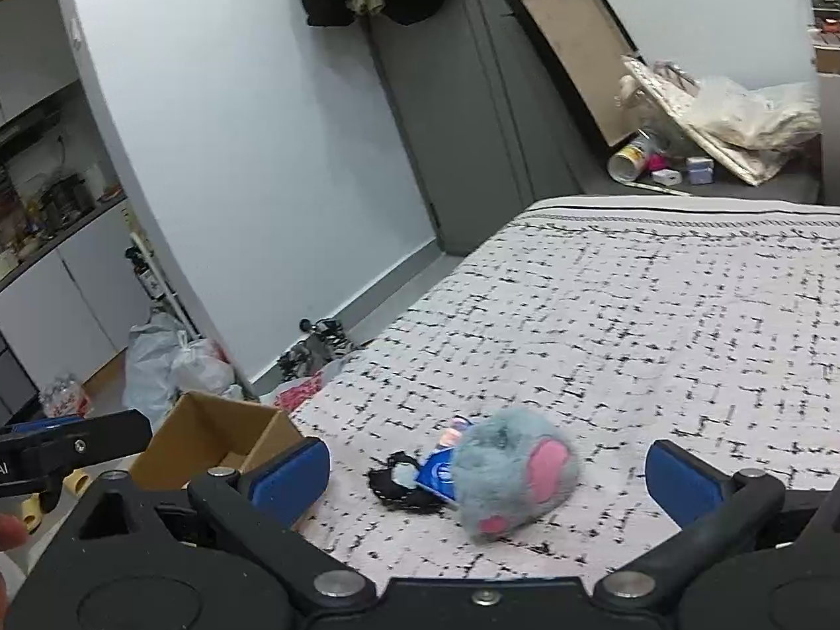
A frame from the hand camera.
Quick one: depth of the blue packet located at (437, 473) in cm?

approx. 39.8 centimetres

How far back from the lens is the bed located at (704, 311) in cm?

approx. 48.3 centimetres

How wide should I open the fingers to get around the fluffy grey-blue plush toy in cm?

approx. 9.4 centimetres

